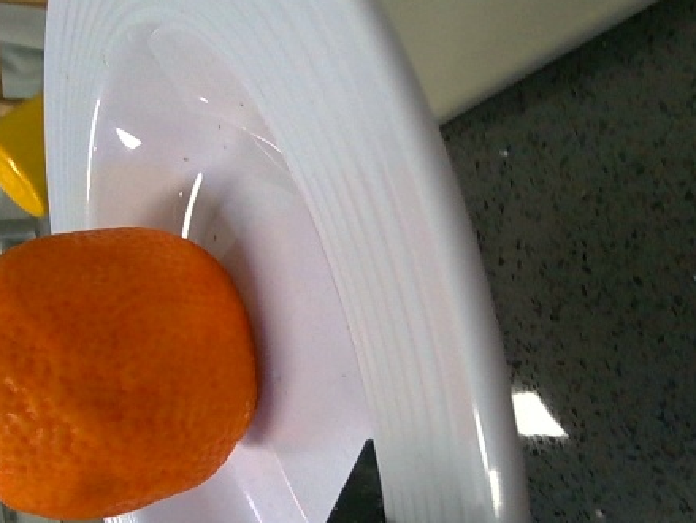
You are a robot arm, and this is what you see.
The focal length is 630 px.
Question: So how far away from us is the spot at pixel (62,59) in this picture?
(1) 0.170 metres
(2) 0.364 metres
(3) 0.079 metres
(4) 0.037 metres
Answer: (1) 0.170 metres

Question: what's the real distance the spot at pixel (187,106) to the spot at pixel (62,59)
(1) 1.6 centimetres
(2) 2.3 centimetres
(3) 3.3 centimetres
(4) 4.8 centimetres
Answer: (4) 4.8 centimetres

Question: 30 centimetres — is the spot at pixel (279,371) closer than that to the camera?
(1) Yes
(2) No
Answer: (1) Yes

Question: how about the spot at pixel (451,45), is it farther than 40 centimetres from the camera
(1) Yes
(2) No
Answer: (2) No

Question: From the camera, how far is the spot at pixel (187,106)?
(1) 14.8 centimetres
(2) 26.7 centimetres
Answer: (1) 14.8 centimetres

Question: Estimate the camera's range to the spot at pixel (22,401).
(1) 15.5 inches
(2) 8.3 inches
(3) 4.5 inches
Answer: (3) 4.5 inches

